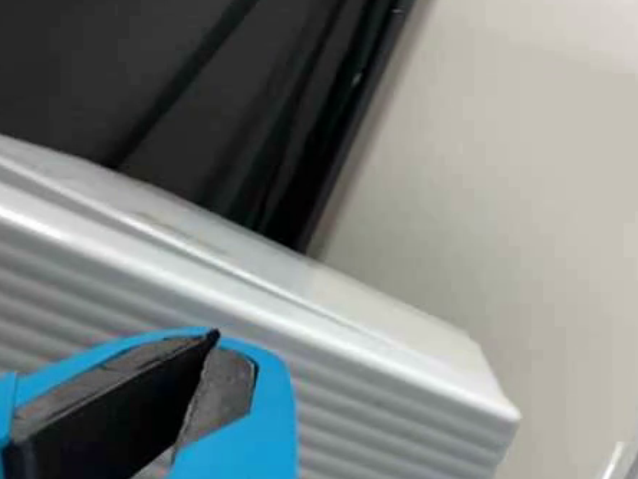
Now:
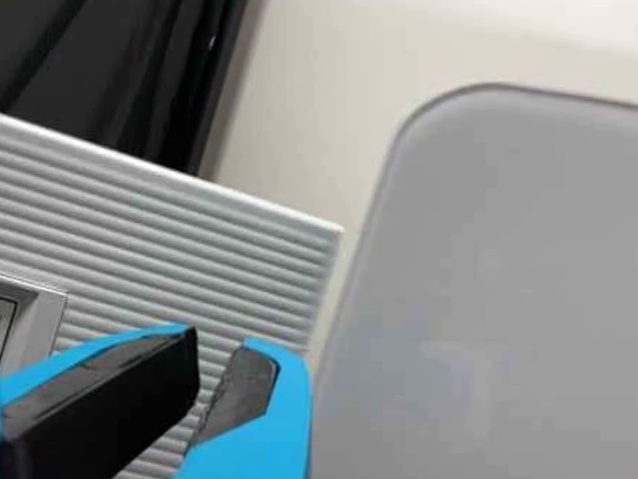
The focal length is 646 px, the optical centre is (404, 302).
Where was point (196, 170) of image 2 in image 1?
[322, 211]
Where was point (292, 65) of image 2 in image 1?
[439, 112]
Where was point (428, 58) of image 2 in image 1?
[596, 119]
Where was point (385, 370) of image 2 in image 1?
out of view
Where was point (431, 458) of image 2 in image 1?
out of view
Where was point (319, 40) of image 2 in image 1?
[472, 88]
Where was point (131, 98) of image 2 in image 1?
[268, 131]
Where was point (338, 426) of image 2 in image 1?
out of view
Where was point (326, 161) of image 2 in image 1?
[463, 221]
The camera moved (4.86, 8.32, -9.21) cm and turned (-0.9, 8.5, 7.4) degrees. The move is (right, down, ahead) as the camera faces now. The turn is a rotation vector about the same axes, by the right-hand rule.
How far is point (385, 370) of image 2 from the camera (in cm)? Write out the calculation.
Same point in image 1: out of view, so can't triangulate
Depth ≈ 25.3 cm
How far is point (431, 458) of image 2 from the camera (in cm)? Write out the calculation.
Same point in image 1: out of view, so can't triangulate
Depth ≈ 24.6 cm
